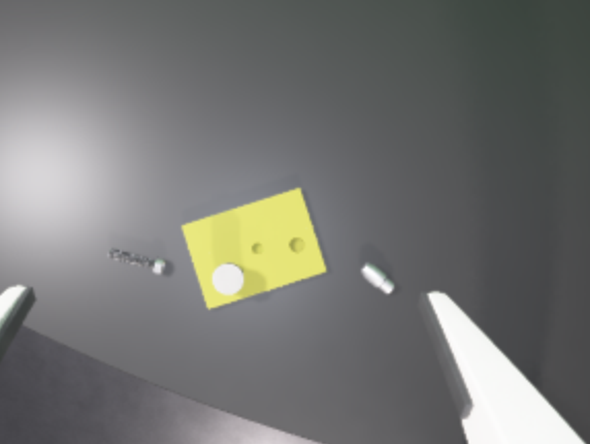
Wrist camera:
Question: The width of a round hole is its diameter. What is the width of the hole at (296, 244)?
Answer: 1.5 centimeters

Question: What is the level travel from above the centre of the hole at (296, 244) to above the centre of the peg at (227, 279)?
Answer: 7.1 centimeters

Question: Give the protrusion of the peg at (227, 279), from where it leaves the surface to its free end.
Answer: 3.1 centimeters

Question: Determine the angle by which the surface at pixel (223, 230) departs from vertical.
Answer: 90 degrees

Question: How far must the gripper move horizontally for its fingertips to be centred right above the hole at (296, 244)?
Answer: 5.2 centimeters

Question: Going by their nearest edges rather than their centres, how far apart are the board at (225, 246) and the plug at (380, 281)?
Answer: 3.4 centimeters

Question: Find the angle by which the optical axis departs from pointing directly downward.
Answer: 6 degrees

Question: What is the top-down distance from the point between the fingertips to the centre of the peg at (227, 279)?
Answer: 2.2 centimeters

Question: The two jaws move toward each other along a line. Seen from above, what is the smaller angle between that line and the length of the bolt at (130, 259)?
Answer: 14 degrees

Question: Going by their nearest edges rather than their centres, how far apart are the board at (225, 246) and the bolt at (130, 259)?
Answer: 2.6 centimeters

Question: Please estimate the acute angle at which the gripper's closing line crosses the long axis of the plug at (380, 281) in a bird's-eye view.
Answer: 39 degrees

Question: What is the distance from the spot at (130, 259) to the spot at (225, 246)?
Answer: 9.3 centimeters

